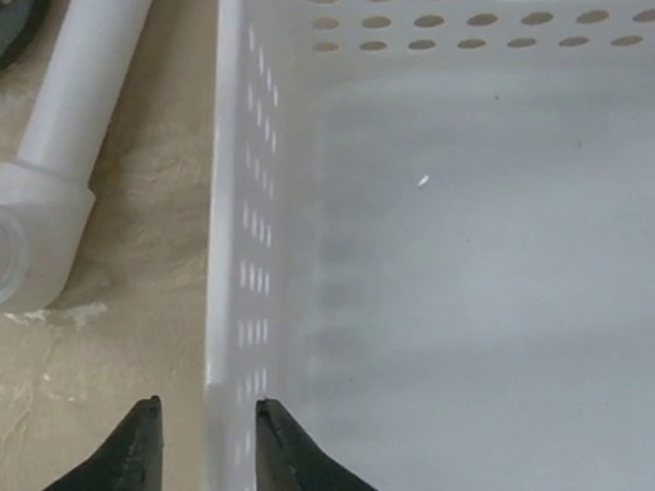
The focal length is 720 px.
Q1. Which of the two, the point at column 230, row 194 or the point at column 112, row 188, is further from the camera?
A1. point at column 112, row 188

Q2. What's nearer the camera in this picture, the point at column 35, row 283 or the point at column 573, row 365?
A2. point at column 35, row 283

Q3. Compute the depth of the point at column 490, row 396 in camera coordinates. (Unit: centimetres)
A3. 23.8

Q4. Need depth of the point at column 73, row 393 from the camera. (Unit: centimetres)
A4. 23.9

